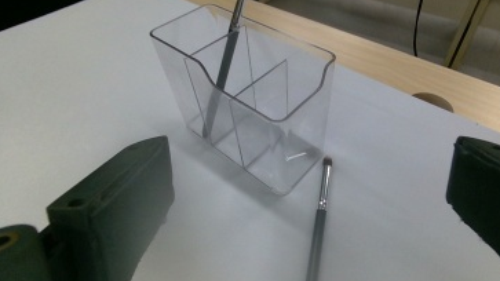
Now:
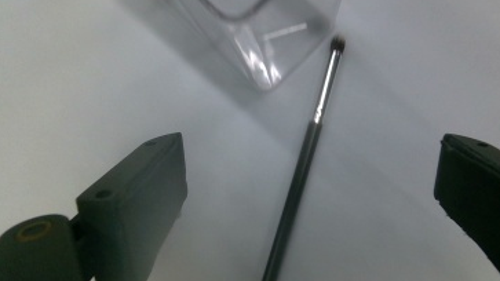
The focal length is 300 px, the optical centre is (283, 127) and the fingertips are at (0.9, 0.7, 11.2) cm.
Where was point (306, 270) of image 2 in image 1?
out of view
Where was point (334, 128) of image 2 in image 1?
[335, 215]
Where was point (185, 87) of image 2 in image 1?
[224, 196]
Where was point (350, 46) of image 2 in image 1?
[335, 163]
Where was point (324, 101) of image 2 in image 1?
[326, 192]
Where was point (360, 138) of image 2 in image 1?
[355, 219]
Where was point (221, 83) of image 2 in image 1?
[250, 192]
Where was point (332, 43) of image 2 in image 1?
[324, 160]
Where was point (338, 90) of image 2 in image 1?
[332, 190]
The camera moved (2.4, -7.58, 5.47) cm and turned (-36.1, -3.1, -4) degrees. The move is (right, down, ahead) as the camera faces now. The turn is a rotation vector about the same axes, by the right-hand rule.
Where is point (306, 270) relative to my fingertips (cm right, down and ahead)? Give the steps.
In image 1: out of view, so can't triangulate
Depth by eye ~ 15.5 cm
Right of the camera = (x - centre x) * depth / focal length = (306 - 283) * 15.5 / 300 = 1.2 cm
Down from the camera = (y - centre y) * depth / focal length = (270 - 127) * 15.5 / 300 = 7.4 cm
Offset = (right, down, depth) - fingertips = (1.2, 7.4, 15.5) - (0.9, 0.7, 11.2) = (0.3, 6.7, 4.3) cm
Is that point where the fingertips would close? no
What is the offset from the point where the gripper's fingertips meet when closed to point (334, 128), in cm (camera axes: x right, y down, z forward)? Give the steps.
In image 1: (335, 215)
Lens distortion: small
Corrected for the turn = (335, 215) rotated by (36.1, 3.1, 4) degrees = (354, 24)
Disparity in y = 24 - 128 = -104 px
Pixels from centre = 24 - 127 = -103 px
Depth = (focal length * move down - pixels from centre * move ahead) / disparity = (300 * (-7.58) - (-103) * 5.47) / (-104) = (-2274 - (-563.41)) / (-104) = -1710.59 / (-104) = 16.4 cm
Right of the camera = (x - centre x) * depth / focal length = (334 - 283) * 16.4 / 300 = 2.8 cm
Down from the camera = (y - centre y) * depth / focal length = (128 - 127) * 16.4 / 300 = 0.1 cm
Offset = (right, down, depth) - fingertips = (2.8, 0.1, 16.4) - (0.9, 0.7, 11.2) = (1.9, -0.6, 5.2) cm
Is that point where the fingertips would close? no
